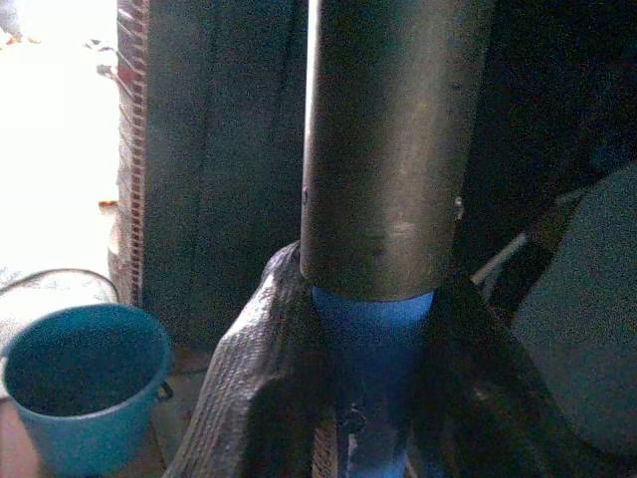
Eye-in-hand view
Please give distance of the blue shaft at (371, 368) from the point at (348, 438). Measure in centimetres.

2.0 cm

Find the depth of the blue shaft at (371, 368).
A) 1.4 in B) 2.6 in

B

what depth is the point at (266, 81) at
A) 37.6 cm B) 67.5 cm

B

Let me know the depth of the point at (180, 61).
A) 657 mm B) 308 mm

A

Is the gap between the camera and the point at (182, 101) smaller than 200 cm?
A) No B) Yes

B

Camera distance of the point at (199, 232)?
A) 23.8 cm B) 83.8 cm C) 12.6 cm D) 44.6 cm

B

